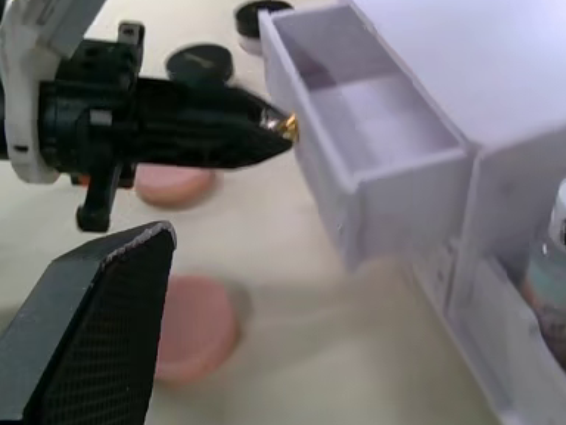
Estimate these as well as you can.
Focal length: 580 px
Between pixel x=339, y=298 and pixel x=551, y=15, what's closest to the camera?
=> pixel x=551, y=15
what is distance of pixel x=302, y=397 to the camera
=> 10.7 in
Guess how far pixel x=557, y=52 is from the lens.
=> 9.5 in
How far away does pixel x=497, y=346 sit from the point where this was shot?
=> 9.5 in
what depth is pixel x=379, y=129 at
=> 11.3 in
